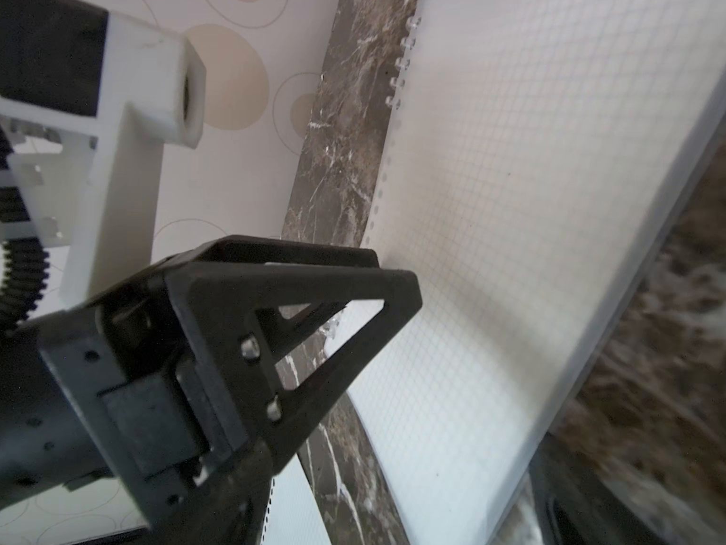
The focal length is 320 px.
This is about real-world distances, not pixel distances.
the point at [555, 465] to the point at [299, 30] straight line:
48.6 centimeters
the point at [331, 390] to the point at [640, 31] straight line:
14.0 centimeters
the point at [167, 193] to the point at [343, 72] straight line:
27.8 centimeters
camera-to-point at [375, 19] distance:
26.1 centimeters
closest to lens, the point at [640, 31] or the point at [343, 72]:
The point at [640, 31]
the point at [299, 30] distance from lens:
41.0 centimeters
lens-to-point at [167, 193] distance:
44.3 centimeters
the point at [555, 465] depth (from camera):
7.6 centimeters
